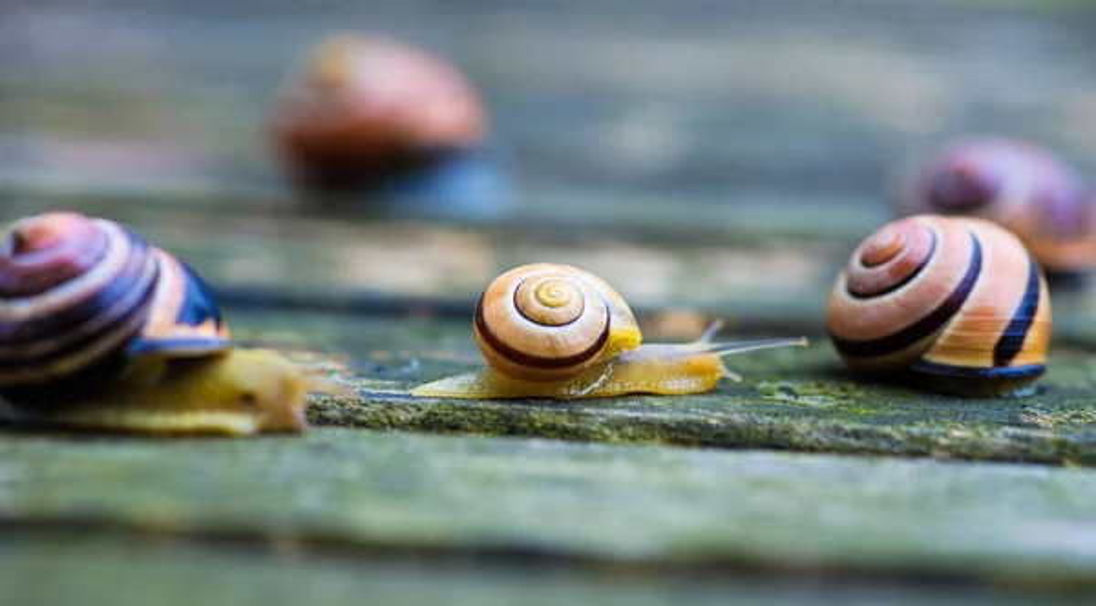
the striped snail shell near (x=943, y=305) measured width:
2.1 cm
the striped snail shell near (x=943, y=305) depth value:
16.7 cm
